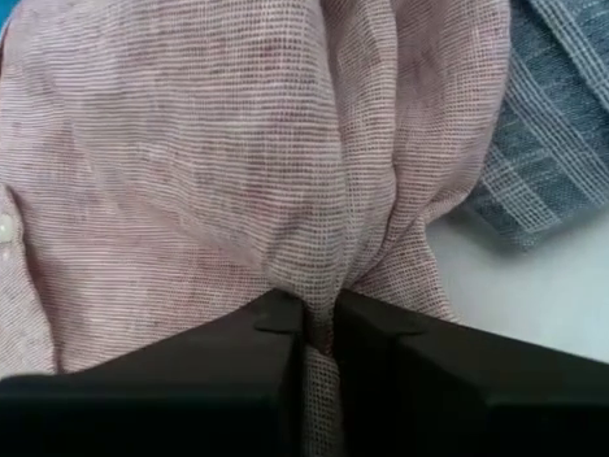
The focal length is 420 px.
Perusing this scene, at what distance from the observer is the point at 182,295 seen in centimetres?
10.6

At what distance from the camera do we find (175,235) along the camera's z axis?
0.109 meters

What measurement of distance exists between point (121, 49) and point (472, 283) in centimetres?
13.1

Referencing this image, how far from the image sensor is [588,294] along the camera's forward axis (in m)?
0.142

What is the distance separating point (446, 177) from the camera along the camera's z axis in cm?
9.9

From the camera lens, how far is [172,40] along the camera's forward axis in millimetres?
87

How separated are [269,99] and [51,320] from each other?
94 millimetres

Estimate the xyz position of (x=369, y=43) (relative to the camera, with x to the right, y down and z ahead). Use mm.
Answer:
(14, -40, 92)

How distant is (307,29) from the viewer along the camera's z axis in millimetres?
79

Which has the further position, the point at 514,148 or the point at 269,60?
the point at 514,148

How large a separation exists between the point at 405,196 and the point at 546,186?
4.4cm

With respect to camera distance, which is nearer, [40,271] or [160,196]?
[160,196]

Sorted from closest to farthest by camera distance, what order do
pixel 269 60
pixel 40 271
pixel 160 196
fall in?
pixel 269 60
pixel 160 196
pixel 40 271

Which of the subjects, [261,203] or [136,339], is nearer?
[261,203]

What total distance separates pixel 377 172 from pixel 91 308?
87 millimetres

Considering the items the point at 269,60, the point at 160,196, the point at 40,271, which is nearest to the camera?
the point at 269,60

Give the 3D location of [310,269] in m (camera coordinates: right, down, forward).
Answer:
(0.001, 0.008, 0.087)

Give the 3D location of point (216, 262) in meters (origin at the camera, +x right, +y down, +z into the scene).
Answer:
(-0.022, 0.009, 0.105)

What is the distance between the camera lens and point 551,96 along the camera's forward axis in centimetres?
10.9

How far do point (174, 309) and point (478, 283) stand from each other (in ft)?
0.343

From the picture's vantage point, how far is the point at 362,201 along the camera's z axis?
9.0 centimetres

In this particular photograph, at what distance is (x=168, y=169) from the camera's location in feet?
0.314

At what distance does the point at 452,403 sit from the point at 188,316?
0.244ft
